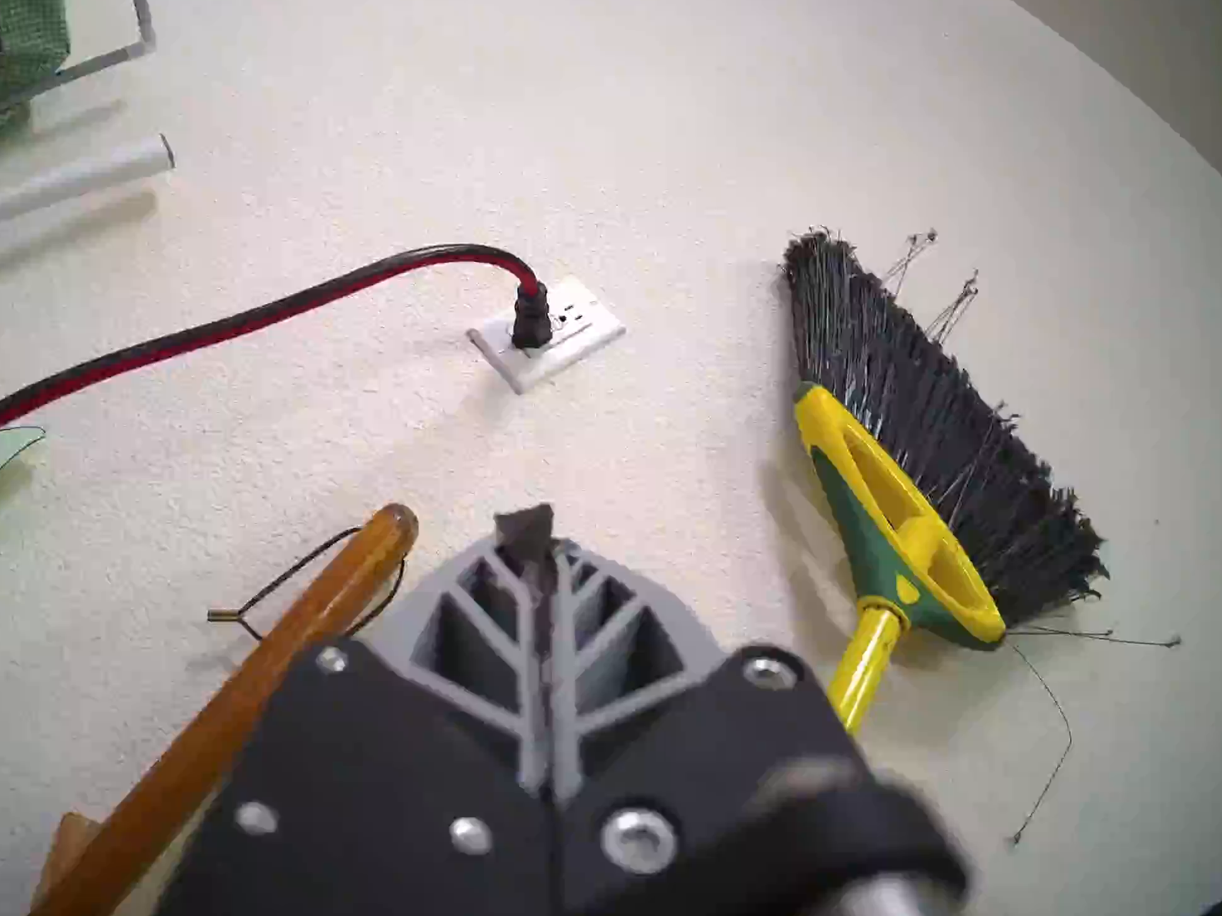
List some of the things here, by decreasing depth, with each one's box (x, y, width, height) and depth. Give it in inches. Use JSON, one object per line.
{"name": "white electrical outlet", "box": [468, 278, 157, 116], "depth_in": 19.1}
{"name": "yellow and green broom", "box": [785, 231, 320, 501], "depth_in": 16.2}
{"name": "light wooden stick", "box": [30, 811, 70, 97], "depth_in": 9.3}

